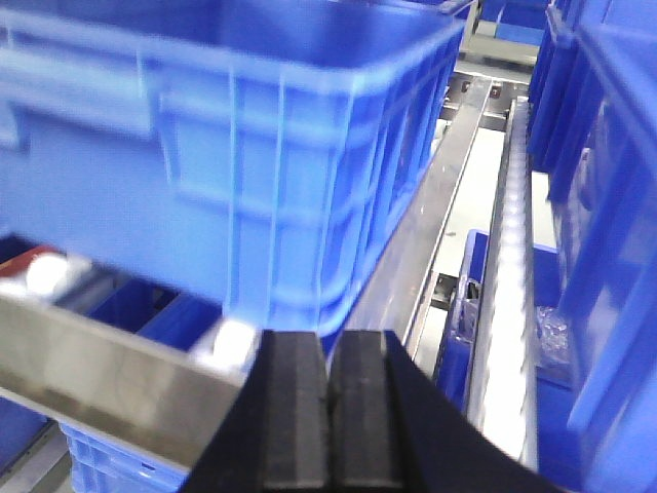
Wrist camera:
Checking: how far is pixel (381,372) from my camera right now, in millimeters? Tell me briefly.
Answer:
It's about 98 millimetres away.
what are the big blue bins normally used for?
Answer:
storing or carrying items
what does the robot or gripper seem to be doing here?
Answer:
maybe handling bins on a rack
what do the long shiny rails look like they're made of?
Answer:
they look like they're made of bare metal, probably steel.
What is the depth value of the ribbed blue box @ (258,154), in millimeters? Tell me briefly.
Answer:
About 260 millimetres from the camera.
How far is pixel (34,274) from me, looking through this camera, in millimeters? Tell me briefly.
Answer:
Its depth is about 352 millimetres.
